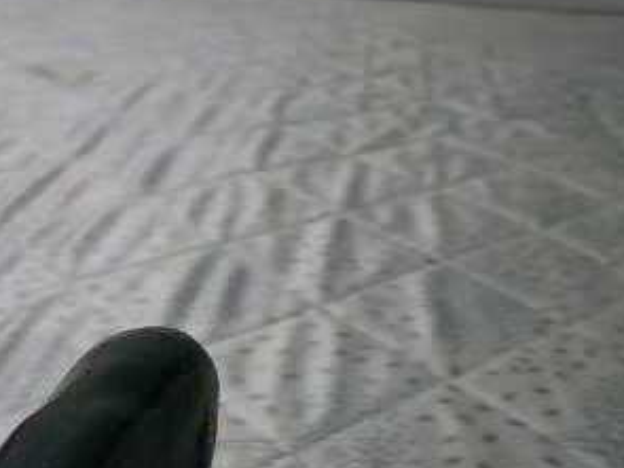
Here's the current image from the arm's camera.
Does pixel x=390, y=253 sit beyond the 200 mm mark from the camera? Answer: Yes.
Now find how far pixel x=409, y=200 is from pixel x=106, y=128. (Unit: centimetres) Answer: Approximately 28 cm.
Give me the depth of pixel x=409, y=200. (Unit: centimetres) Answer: Approximately 64 cm.
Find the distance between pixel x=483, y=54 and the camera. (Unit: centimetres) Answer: Approximately 108 cm.
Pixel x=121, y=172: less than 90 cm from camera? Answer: Yes.
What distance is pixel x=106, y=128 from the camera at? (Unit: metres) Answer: Approximately 0.77 m.
